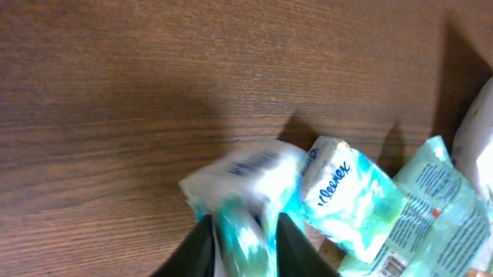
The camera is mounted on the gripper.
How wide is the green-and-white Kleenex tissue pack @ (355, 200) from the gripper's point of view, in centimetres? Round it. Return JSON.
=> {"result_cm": 5}
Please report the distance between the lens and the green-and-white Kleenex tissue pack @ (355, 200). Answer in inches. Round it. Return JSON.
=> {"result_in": 6}
